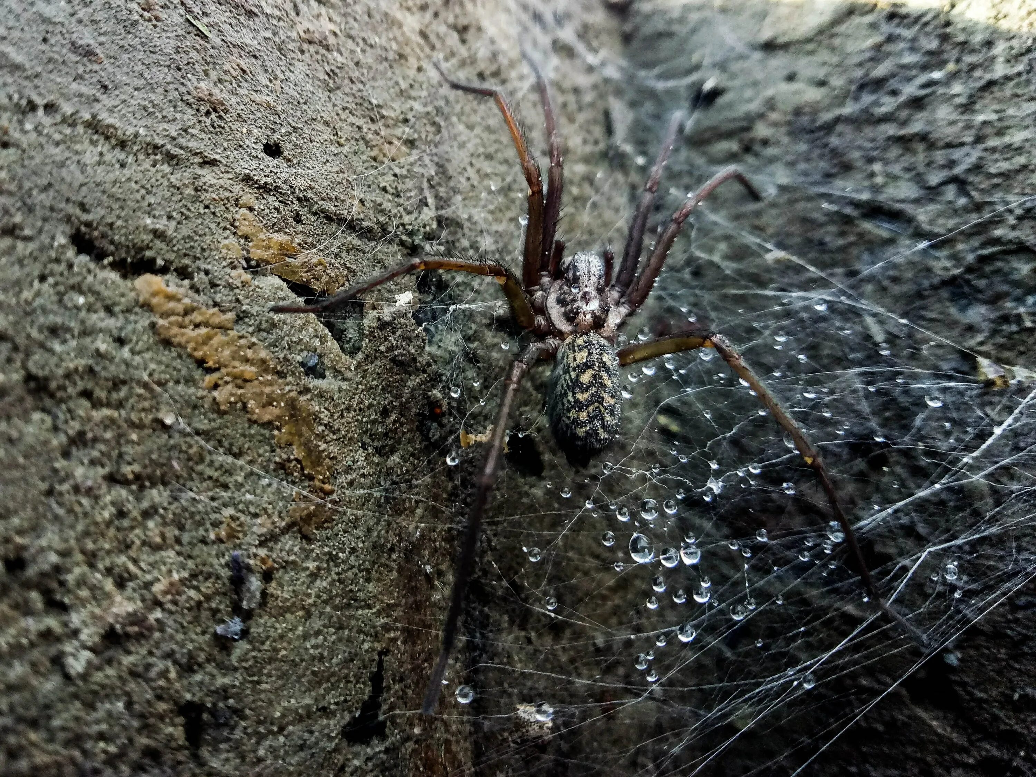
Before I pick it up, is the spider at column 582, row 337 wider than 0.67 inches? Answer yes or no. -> Yes.
